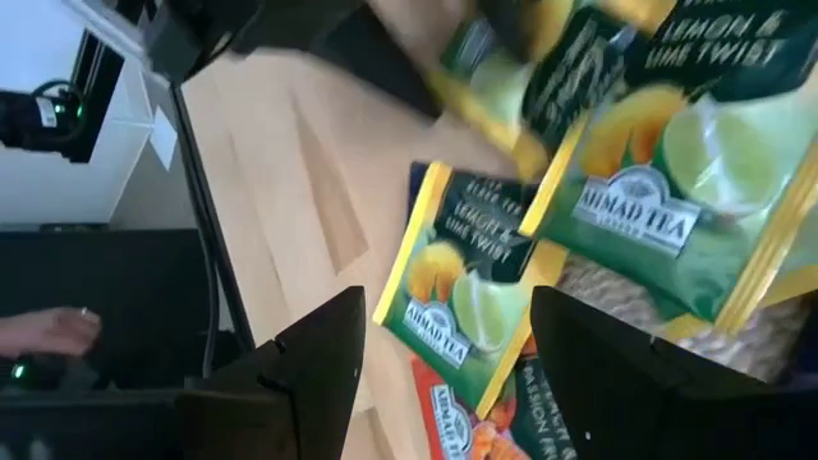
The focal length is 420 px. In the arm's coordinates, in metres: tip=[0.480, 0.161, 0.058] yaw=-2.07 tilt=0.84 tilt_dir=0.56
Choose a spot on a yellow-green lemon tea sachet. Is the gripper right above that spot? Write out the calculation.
Yellow-green lemon tea sachet: pixel (469, 268)
Going straight down, the gripper lands at: (530, 288)
Gap right in the image ≈ -0.027 m
Gap up in the image ≈ 0.005 m
Image right, in the arm's axes = (cos(yaw), sin(yaw)) = (cos(-2.07), sin(-2.07)) = (-0.479, -0.878)
Image up, in the arm's axes = (-sin(yaw), cos(yaw)) = (0.878, -0.479)
Move = gap right × image right + gap up × image up = -0.027 × (-0.479, -0.878) + 0.005 × (0.878, -0.479) = (0.017, 0.021) m
Goal = tip + move = (0.480, 0.161) + (0.017, 0.021) = (0.497, 0.182) m
Length of the move = √(0.017² + 0.021²) = 0.027 m
Lined up (within 0.02 m)? 0.027 ≥ 0.02, so no
